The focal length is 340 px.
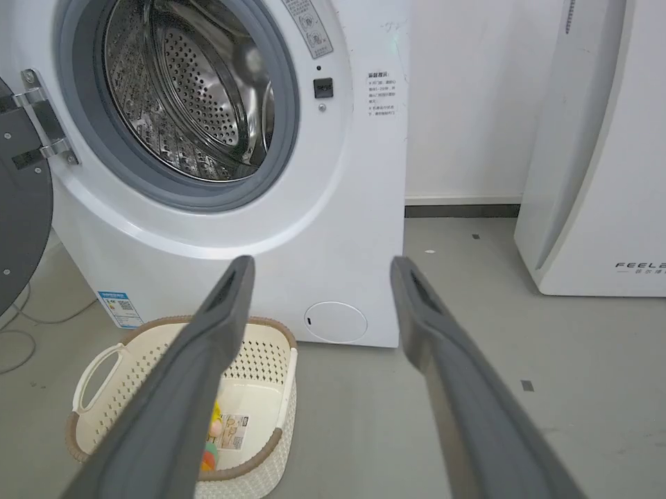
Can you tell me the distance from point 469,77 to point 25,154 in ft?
2.853

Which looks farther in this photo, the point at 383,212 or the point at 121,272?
the point at 121,272

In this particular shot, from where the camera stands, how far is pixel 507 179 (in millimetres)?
930

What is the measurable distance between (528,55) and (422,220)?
469 millimetres

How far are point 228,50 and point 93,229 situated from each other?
46.8 cm

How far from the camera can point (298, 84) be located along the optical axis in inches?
15.92

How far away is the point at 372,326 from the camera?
1.995 ft

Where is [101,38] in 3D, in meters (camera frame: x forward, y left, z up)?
(0.448, 0.324, 0.297)

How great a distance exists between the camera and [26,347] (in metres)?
0.752

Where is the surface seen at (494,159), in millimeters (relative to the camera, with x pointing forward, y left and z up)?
(903, -421, 235)

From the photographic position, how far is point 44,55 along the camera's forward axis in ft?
1.378

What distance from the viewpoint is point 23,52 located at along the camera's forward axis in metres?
0.420

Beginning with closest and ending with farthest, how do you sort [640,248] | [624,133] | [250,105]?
[624,133] → [640,248] → [250,105]

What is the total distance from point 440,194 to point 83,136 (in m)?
0.840

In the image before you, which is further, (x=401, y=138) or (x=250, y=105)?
(x=250, y=105)

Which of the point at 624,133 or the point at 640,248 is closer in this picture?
the point at 624,133

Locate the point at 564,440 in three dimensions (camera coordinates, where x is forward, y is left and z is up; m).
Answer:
(0.513, -0.344, -0.285)

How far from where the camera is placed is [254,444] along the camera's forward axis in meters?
0.534

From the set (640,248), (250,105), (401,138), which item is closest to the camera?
(401,138)

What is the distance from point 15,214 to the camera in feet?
1.454

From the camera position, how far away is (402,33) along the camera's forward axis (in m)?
0.342

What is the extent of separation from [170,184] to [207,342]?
1.757 ft

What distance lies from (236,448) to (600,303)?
75.5cm
